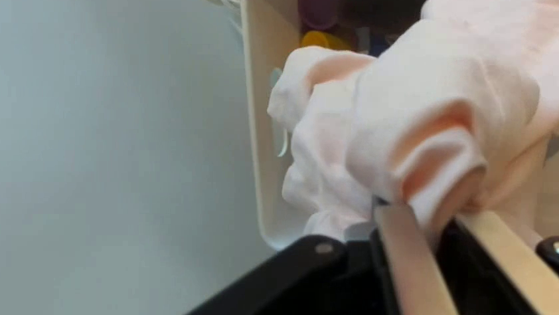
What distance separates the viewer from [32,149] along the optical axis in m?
0.83

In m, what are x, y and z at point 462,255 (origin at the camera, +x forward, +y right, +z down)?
(0.126, 0.049, 0.026)

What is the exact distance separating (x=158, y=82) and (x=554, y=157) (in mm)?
599

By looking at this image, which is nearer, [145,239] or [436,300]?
[436,300]

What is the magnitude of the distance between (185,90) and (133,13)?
0.465ft

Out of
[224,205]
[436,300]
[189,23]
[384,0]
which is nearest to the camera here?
[436,300]

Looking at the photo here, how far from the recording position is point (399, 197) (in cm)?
13.2

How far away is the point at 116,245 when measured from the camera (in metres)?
0.91

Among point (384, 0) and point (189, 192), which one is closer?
point (384, 0)

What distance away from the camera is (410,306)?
8.8 centimetres

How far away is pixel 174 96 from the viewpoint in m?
0.82

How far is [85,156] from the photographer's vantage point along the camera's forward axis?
0.86 m

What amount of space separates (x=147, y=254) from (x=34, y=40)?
40.8 cm

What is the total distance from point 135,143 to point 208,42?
0.23m

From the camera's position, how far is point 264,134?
503 millimetres

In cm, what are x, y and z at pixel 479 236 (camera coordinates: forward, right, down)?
(12.1, 5.1, 2.0)

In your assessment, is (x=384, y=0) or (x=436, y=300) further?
(x=384, y=0)

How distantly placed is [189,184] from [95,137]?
0.574 feet

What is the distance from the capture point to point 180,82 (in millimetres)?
805

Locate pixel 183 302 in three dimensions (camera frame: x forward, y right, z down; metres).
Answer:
(0.939, -0.178, 0.271)

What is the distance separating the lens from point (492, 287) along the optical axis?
107 millimetres

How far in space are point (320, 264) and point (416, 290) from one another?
0.02 metres

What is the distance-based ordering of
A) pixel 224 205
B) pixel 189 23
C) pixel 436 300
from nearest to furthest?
pixel 436 300 < pixel 189 23 < pixel 224 205
